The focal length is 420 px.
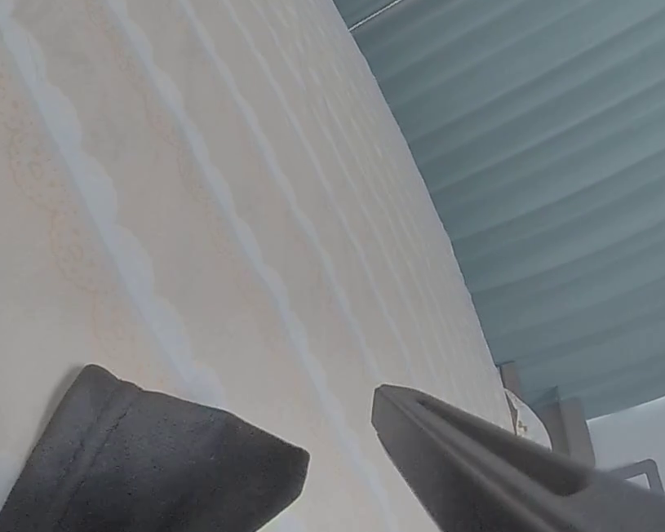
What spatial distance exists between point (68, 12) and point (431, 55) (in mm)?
1320

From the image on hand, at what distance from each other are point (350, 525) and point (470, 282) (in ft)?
4.683

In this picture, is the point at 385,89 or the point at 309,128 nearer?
the point at 309,128

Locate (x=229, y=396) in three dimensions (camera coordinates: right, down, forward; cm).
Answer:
(-3.9, 5.4, 17.1)

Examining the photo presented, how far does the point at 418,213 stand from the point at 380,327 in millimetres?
471

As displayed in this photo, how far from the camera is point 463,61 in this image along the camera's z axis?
1.259 meters

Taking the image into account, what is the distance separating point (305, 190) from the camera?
31.8cm

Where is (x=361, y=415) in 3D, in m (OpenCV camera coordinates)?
(0.022, 0.100, 0.293)

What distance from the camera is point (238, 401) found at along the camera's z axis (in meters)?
0.176

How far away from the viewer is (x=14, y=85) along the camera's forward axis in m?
0.104

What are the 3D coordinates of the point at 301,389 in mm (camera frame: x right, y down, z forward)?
(-14, 65, 228)

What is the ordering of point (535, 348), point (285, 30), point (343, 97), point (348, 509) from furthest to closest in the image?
point (535, 348), point (343, 97), point (285, 30), point (348, 509)

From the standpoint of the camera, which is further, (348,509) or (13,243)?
(348,509)

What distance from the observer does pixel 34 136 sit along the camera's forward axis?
10.9cm

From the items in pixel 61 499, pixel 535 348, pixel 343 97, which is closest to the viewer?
pixel 61 499

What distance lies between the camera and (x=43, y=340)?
0.327 ft

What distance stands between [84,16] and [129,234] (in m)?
0.105

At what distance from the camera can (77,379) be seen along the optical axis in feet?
0.343

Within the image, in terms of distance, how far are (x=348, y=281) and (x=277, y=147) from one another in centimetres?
11.7

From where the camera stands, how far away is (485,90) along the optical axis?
1289 mm

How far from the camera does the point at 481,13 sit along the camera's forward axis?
1.187 meters

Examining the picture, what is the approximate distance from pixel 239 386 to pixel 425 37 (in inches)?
52.76
